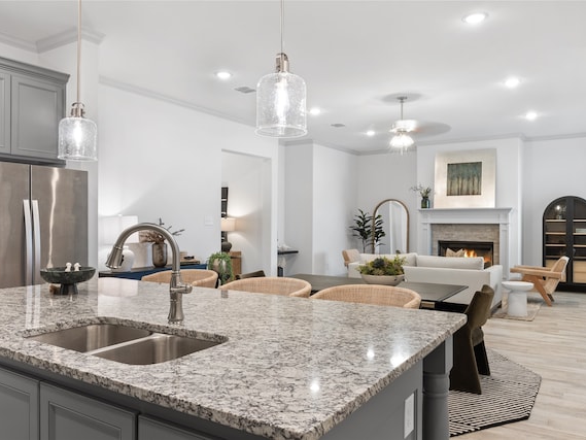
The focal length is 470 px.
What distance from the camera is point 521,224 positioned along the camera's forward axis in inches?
351

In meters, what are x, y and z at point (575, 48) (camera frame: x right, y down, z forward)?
(2.61, -1.58, 4.31)

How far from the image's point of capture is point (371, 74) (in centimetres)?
508

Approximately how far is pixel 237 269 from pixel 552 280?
16.5ft

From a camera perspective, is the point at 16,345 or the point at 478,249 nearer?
the point at 16,345

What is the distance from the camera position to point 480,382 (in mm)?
3586

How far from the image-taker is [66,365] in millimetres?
1224

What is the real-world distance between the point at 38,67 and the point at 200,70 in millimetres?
1638

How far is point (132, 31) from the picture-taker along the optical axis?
3980 millimetres

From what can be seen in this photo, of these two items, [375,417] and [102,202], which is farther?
[102,202]

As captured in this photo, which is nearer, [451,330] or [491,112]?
[451,330]

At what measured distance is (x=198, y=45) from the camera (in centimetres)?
431

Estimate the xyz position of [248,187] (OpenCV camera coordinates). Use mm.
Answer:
(-765, -570, 8098)

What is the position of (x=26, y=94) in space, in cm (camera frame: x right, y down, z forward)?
(-214, -101, 377)

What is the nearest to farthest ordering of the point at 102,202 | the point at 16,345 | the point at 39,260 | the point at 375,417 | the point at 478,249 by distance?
the point at 375,417 → the point at 16,345 → the point at 39,260 → the point at 102,202 → the point at 478,249

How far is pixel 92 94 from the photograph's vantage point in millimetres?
4060

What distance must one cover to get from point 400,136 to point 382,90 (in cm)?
92

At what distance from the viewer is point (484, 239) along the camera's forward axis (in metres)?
8.69

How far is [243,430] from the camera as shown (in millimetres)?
903

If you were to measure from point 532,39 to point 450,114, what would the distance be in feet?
9.20

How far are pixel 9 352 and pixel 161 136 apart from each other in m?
4.81

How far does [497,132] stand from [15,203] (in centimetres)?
759

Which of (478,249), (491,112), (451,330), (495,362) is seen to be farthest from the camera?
(478,249)
